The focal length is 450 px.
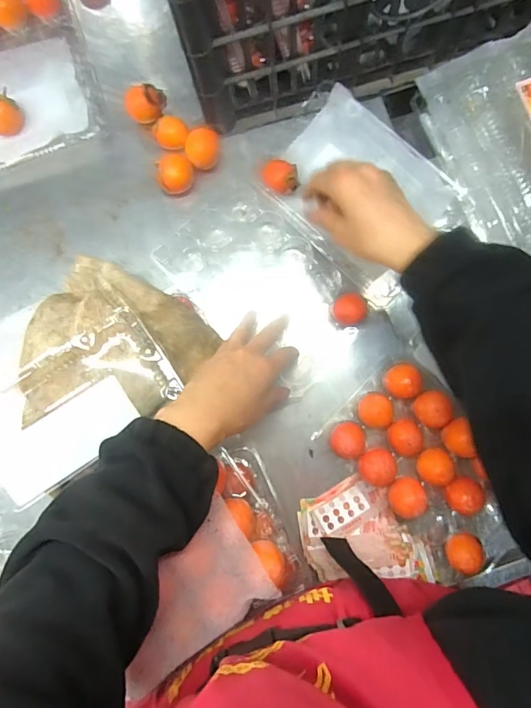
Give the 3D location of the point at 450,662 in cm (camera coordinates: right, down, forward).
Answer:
(9.4, 15.6, 22.9)

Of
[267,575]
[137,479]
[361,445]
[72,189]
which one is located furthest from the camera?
[72,189]

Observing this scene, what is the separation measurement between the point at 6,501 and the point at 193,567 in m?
0.297

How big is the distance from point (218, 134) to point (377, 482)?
45.4 cm

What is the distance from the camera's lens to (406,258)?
0.385 m

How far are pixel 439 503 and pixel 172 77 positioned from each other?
2.088 ft

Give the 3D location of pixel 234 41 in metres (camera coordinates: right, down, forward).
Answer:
(-0.031, -0.313, 0.455)

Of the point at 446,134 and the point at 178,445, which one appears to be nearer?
the point at 178,445

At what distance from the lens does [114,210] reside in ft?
1.864

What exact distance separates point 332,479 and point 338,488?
1.3 cm

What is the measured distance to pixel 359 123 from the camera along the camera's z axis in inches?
21.06

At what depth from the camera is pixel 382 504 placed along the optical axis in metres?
0.529

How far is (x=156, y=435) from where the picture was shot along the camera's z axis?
0.355 meters

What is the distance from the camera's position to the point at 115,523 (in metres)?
0.308

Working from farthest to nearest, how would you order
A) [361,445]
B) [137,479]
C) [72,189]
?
[72,189], [361,445], [137,479]

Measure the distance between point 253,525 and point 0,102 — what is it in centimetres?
56.7

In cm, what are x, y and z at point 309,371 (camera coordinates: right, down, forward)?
(5.4, 2.1, 55.2)

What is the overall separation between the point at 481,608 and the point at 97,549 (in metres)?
0.238

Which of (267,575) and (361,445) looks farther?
(361,445)

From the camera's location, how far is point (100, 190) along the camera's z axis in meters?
0.568

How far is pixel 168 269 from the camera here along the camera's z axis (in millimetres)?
525

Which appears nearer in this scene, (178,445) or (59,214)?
(178,445)

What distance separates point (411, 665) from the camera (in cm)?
23.9
